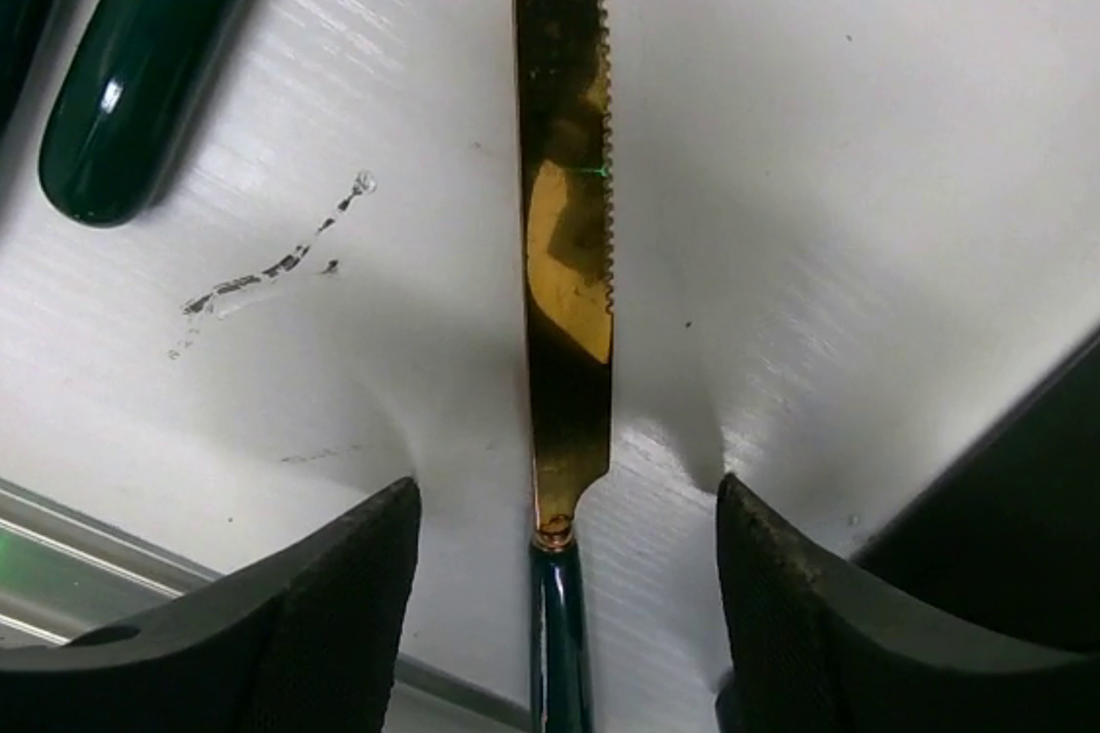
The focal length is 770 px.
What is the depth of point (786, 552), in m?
0.103
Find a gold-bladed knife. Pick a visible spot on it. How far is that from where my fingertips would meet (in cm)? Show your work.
Where the fingertips would meet: pixel (562, 488), depth ≈ 14.9 cm
Gold-bladed knife: pixel (561, 18), depth ≈ 11.0 cm
Forward = object depth - fingertip depth = 11.0 - 14.9 = -3.9 cm
Right of the fingertips ≈ 0.1 cm
Down from the fingertips ≈ -7.2 cm
Straight-line distance = √(forward² + right² + down²) = √((-3.9)² + 0.1² + (-7.2)²) = 8.2 cm
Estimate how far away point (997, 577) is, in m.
0.134
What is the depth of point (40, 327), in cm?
12.9
